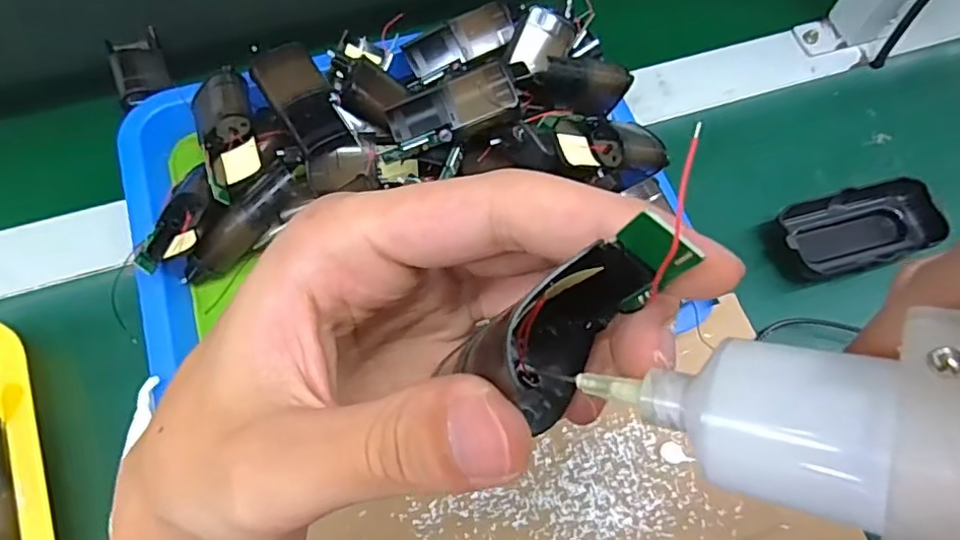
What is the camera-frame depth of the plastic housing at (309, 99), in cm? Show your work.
Opposite edges: (268, 49), (336, 148)
True span across the view ≈ 7.3 cm
Span in the image = √((336 − 268)² + (148 − 49)²) = 120 px
Focal length ≈ 610 px
Distance = focal length × true span ÷ span in the image = 610 × 7.3 ÷ 120 = 37.1 cm
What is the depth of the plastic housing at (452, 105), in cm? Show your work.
Opposite edges: (392, 133), (514, 83)
True span across the view ≈ 7.8 cm
Span in the image = √((514 − 392)² + (133 − 83)²) = 132 px
Distance = focal length × true span ÷ span in the image = 610 × 7.8 ÷ 132 = 36.0 cm
